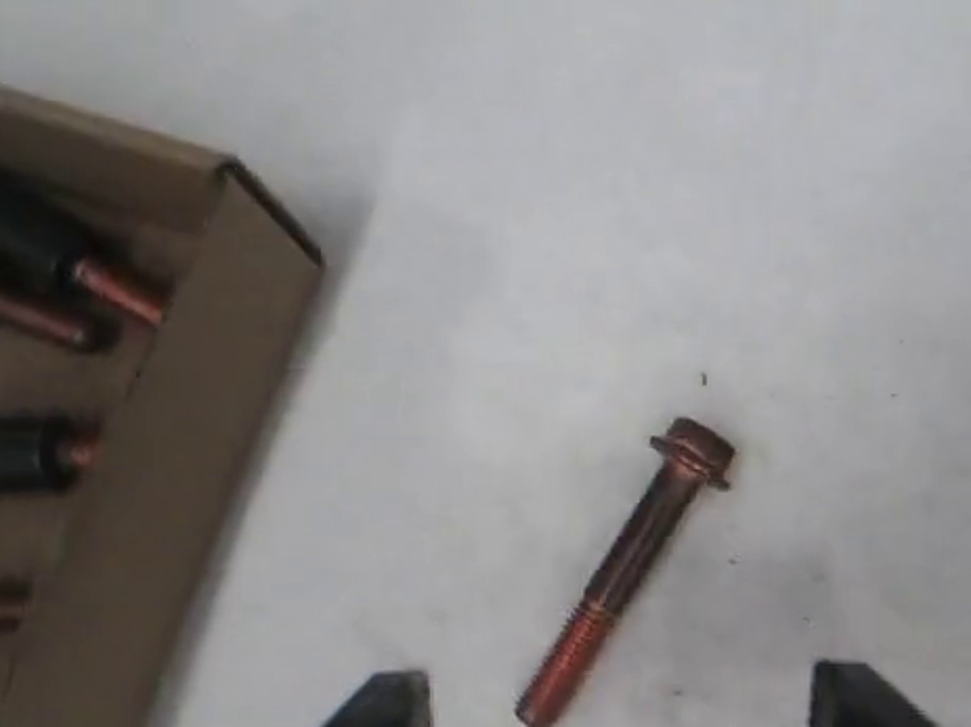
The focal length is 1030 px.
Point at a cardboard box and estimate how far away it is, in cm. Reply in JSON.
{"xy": [126, 545], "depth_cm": 21.2}
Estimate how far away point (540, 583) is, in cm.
23.9
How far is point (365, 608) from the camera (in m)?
0.241
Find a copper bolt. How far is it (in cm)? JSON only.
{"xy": [626, 577], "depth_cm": 23.1}
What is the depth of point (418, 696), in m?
0.112
